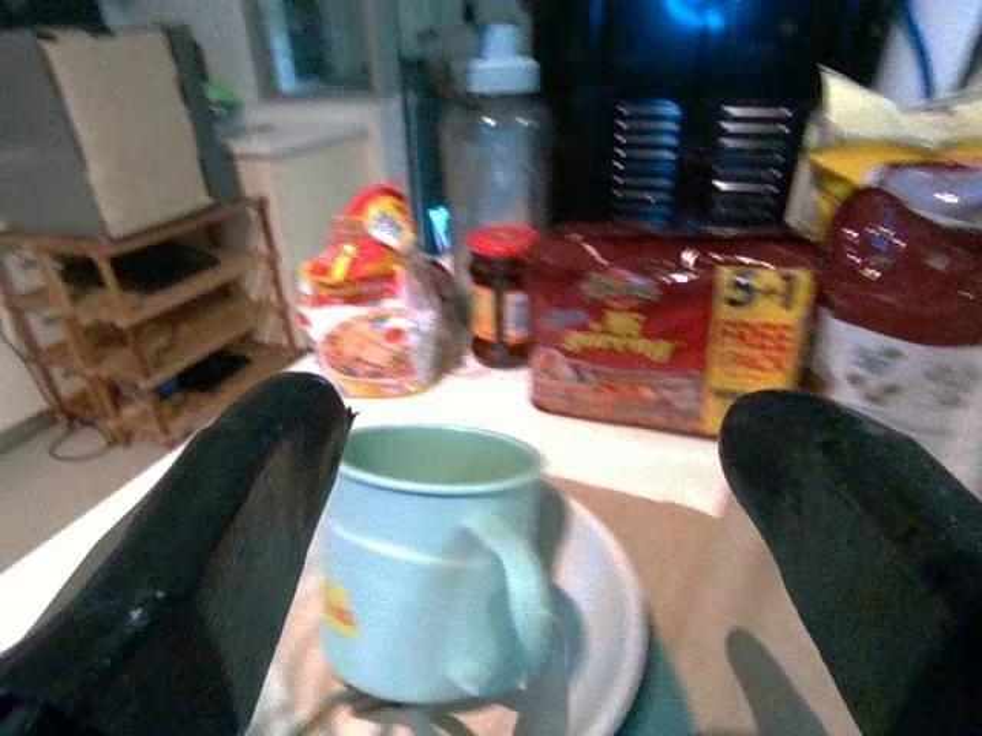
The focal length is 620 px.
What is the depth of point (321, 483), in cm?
9.0
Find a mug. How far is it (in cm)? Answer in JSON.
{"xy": [434, 614], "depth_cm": 19.9}
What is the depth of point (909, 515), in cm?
6.4
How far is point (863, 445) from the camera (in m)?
0.073
